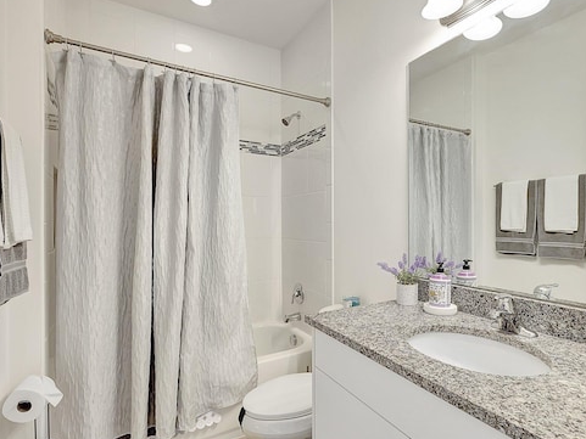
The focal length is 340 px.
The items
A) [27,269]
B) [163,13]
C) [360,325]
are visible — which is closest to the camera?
[360,325]

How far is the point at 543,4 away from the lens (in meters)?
1.00

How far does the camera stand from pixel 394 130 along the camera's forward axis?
5.14 feet

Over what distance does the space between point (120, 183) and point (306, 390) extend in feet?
4.35

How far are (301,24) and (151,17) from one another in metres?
0.97

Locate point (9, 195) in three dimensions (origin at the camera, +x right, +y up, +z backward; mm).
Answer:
(-800, 68, -1052)

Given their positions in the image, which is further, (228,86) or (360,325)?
(228,86)

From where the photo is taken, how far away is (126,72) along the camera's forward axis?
5.71ft

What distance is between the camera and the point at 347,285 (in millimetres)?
1915

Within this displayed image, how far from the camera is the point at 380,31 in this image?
5.44 feet

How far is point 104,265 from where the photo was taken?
1.61m

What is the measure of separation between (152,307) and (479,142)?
1619mm

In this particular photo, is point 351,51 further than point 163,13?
No

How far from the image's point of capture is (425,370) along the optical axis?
2.47 feet

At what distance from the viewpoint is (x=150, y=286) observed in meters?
1.67

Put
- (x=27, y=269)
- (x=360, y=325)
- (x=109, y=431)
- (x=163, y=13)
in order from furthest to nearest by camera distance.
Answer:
(x=163, y=13) → (x=109, y=431) → (x=27, y=269) → (x=360, y=325)

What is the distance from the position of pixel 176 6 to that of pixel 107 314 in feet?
6.14

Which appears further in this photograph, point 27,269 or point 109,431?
point 109,431

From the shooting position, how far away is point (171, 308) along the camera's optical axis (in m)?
1.67

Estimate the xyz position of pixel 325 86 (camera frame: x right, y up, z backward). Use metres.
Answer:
(0.22, 0.84, -2.13)

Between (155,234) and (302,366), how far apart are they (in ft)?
3.73

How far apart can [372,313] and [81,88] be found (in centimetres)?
161

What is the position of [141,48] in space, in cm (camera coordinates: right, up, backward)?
(-95, 110, -229)
